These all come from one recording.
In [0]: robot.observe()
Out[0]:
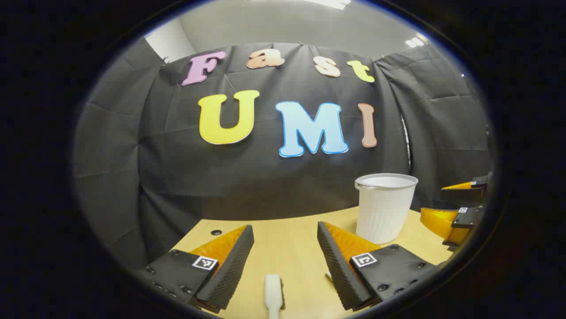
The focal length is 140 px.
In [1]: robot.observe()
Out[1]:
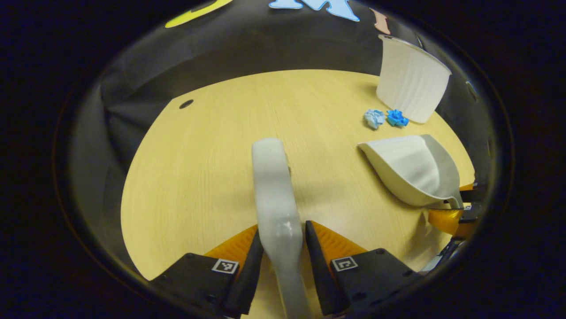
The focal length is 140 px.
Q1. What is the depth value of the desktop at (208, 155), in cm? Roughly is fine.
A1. 21 centimeters

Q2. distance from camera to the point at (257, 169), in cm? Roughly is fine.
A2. 13 centimeters

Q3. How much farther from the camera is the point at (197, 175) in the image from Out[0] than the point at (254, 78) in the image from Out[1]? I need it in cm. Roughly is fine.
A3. 12 centimeters

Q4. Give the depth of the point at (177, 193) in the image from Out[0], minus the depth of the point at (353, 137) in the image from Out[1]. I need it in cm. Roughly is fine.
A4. 28 centimeters

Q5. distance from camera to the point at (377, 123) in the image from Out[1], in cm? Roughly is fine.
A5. 22 centimeters

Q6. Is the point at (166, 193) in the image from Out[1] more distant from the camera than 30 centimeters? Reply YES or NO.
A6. NO

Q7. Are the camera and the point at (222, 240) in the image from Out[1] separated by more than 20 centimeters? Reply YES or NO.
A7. NO

